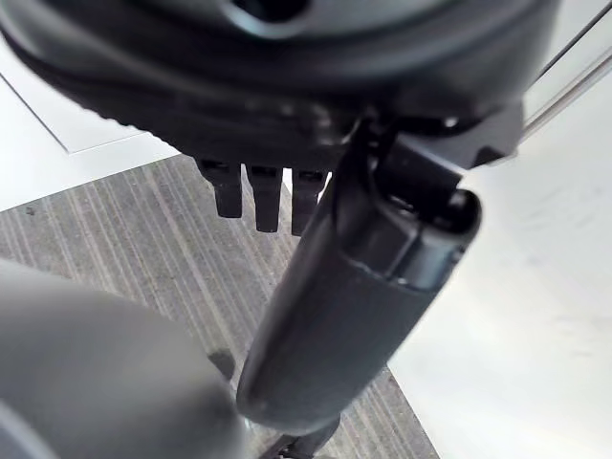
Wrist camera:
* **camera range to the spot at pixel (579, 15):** 5.3 inches
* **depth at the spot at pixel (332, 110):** 2.1 inches
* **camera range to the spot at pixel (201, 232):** 26.3 inches
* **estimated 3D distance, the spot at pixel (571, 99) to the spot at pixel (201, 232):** 26.0 inches
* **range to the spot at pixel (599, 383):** 8.8 inches
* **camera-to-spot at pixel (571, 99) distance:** 5.9 inches
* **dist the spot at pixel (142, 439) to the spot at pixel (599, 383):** 12.4 inches
